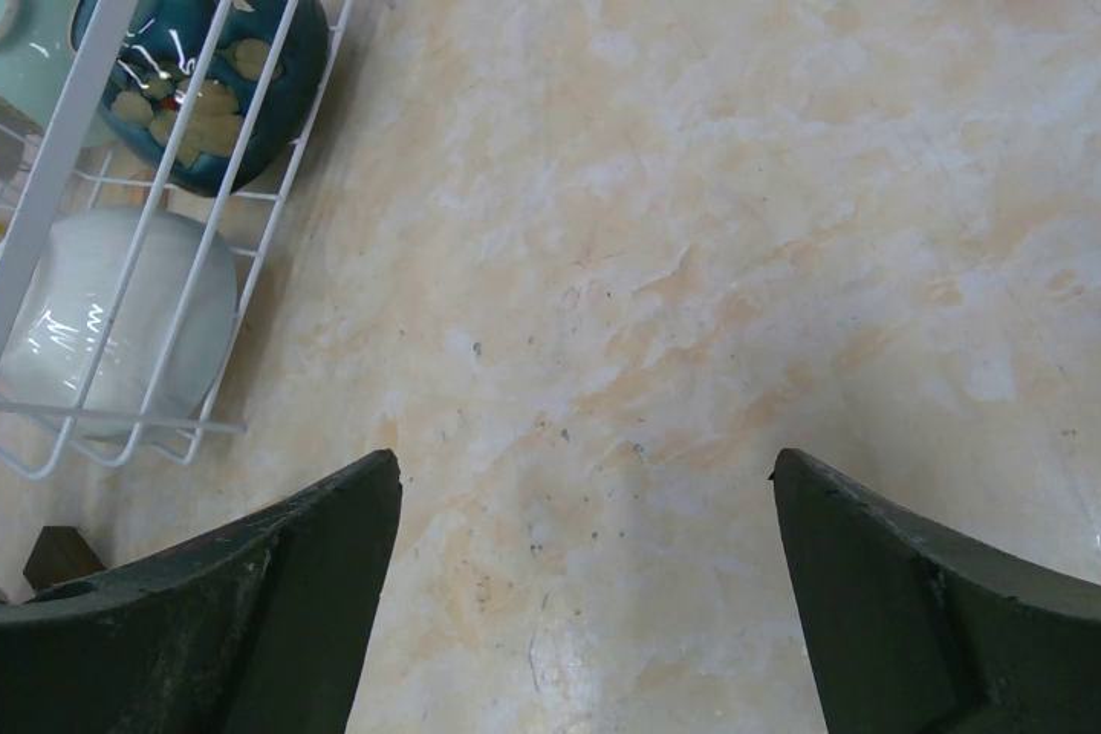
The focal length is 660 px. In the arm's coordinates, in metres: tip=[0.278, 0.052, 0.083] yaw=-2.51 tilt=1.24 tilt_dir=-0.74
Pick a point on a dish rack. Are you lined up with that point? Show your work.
Dish rack: pixel (25, 199)
Where the gripper would land, going straight down: (701, 499)
Error right in the picture ~ -0.189 m
Error up in the picture ~ 0.097 m
Picture right, in the arm's axes = (cos(yaw), sin(yaw)) = (cos(-2.51), sin(-2.51)) = (-0.807, -0.590)
Picture up, in the arm's axes = (-sin(yaw), cos(yaw)) = (0.590, -0.807)
Move = error right * picture right + error up * picture up = -0.189 * (-0.807, -0.590) + 0.097 * (0.590, -0.807) = (0.210, 0.033) m
Target = tip + move = (0.278, 0.052) + (0.210, 0.033) = (0.488, 0.085) m
Distance to move = sqrt(0.210**2 + 0.033**2) = 0.213 m
Lined up (within 0.02 m)? 0.213 >= 0.02, so no
